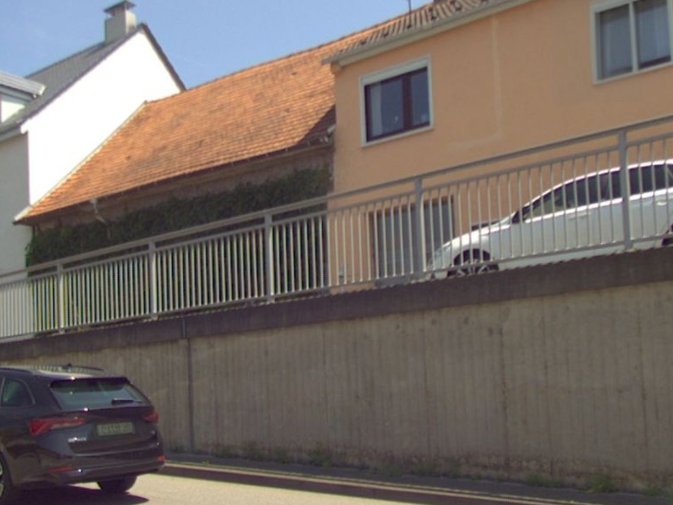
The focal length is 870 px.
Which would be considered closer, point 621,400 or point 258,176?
point 621,400

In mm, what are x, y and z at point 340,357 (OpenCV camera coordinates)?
(47, 1312, 11159)

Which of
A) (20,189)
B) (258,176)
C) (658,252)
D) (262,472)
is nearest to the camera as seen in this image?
(658,252)

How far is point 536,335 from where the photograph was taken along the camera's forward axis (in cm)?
966

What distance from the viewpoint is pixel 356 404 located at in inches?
431

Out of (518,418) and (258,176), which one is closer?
(518,418)

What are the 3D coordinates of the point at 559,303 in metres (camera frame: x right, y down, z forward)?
(2.36, 0.55, 9.55)

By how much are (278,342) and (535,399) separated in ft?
12.1

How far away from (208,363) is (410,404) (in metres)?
3.45

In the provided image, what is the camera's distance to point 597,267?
925cm

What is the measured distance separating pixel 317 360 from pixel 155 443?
3.79 m

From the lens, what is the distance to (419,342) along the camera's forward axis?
34.4ft

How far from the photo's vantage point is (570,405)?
9332 mm

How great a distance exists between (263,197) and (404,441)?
1152 centimetres

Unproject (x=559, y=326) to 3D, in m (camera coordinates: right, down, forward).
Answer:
(2.36, 0.78, 9.52)

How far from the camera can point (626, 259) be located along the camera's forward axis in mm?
9095

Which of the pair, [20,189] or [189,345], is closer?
[189,345]

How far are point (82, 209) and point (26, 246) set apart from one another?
3.23 meters

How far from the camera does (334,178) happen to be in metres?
20.4

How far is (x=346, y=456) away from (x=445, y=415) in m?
1.52

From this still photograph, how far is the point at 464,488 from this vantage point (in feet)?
30.4

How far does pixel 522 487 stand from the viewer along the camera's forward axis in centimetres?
934

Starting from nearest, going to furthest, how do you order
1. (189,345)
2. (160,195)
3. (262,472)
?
(262,472)
(189,345)
(160,195)
